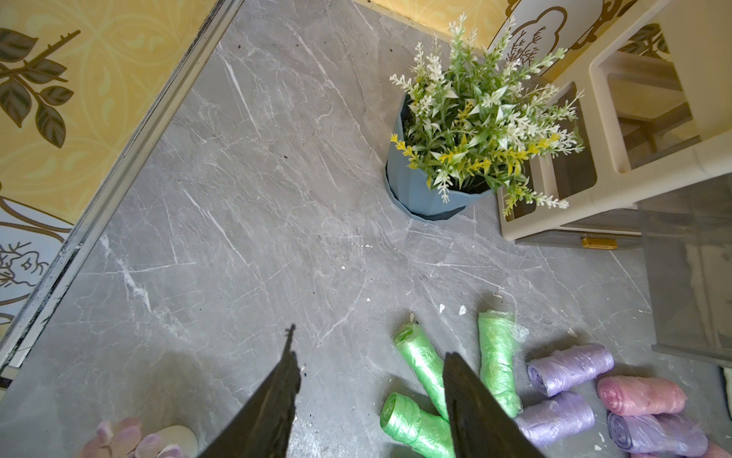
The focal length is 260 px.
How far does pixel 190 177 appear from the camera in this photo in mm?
325

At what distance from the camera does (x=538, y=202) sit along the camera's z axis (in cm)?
21.6

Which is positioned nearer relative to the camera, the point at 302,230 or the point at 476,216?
the point at 302,230

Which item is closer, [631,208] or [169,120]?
[631,208]

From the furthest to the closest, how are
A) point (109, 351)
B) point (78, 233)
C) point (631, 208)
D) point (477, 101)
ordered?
1. point (78, 233)
2. point (109, 351)
3. point (631, 208)
4. point (477, 101)

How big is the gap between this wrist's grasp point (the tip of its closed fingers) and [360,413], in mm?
249

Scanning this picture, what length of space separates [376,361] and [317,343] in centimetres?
7.3

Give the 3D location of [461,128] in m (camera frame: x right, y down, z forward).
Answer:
(0.080, -0.076, 0.219)

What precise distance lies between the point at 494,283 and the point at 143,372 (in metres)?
0.429

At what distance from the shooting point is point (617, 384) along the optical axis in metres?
0.324

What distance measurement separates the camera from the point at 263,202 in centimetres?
33.3

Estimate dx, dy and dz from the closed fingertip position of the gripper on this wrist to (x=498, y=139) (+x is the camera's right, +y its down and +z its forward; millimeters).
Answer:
(98, -109, 97)

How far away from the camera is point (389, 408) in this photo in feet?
0.912

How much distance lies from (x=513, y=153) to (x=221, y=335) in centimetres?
33.6

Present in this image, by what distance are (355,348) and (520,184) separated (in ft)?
0.793

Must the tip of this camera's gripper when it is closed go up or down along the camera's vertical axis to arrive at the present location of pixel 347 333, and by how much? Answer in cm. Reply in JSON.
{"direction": "down", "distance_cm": 7.5}

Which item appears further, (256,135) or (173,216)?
(256,135)

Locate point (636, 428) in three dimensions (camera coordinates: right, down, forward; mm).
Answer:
(328, 236, 313)

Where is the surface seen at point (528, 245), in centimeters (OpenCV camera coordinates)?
(23.0, 3.1, 36.7)

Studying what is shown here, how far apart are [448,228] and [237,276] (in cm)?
28.5

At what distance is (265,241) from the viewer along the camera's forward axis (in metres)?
0.322

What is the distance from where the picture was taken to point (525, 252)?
38.0cm

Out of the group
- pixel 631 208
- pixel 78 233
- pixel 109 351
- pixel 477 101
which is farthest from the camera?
pixel 78 233

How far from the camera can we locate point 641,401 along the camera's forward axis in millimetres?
316

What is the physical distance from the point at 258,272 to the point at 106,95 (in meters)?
0.281

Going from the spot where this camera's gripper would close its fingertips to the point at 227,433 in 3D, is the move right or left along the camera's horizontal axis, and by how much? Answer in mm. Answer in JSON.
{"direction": "left", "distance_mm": 34}
